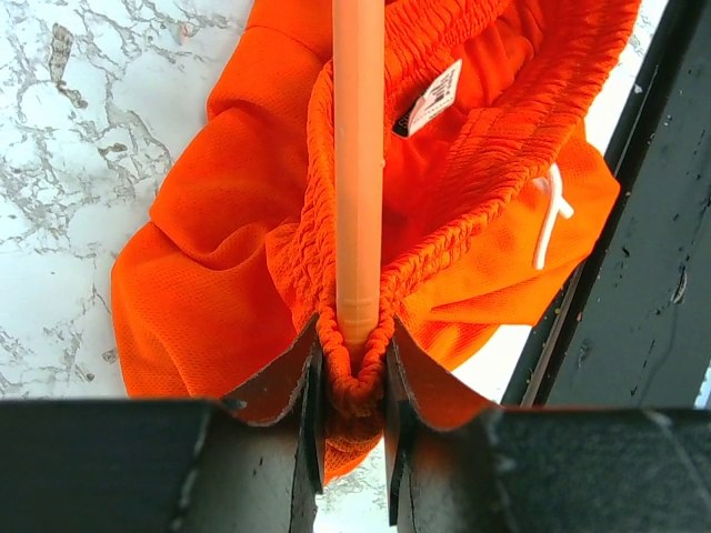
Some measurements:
The estimated depth of the spot at pixel (230, 278) from the camera is 19.2 centimeters.
From where the picture was taken, the spot at pixel (468, 378) is about 26.6 centimeters away.
Along the camera's viewing axis, the spot at pixel (246, 251) is 19.8 centimeters out.
Relative to the camera, the spot at pixel (171, 343) sits at a depth of 18.5 centimeters.
